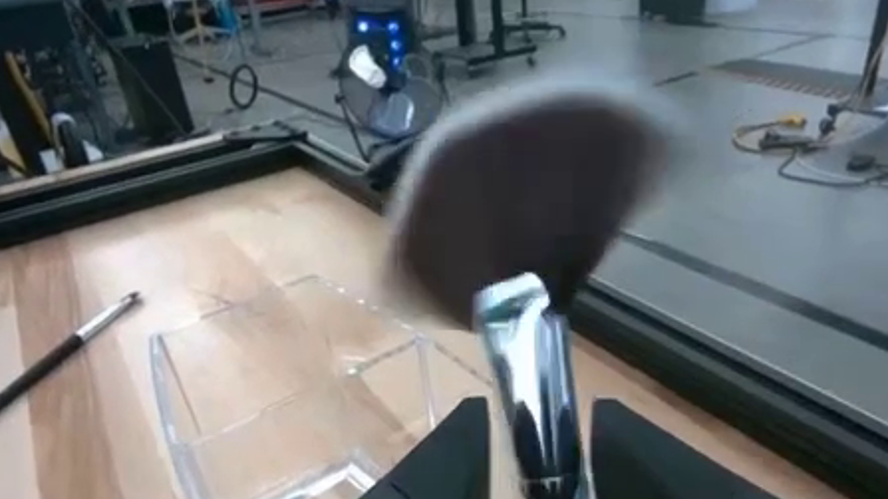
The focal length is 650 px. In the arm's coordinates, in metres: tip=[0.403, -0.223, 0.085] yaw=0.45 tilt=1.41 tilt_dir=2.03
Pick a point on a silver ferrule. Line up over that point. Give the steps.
Silver ferrule: pixel (523, 329)
Going straight down, the gripper lands at: (541, 418)
Gap right in the image: about -0.002 m
Gap up in the image: about 0.002 m
Image right, in the arm's axes = (cos(yaw), sin(yaw)) = (cos(0.45), sin(0.45)) = (0.900, 0.435)
Image up, in the arm's axes = (-sin(yaw), cos(yaw)) = (-0.435, 0.900)
Move = gap right * image right + gap up * image up = -0.002 * (0.900, 0.435) + 0.002 * (-0.435, 0.900) = (-0.003, 0.001) m
New position = tip + move = (0.403, -0.223) + (-0.003, 0.001) = (0.400, -0.222) m
Length of the move = sqrt((-0.003)^2 + 0.001^2) = 0.003 m
Lined up before moving (within 0.02 m)? 0.003 < 0.02, so yes
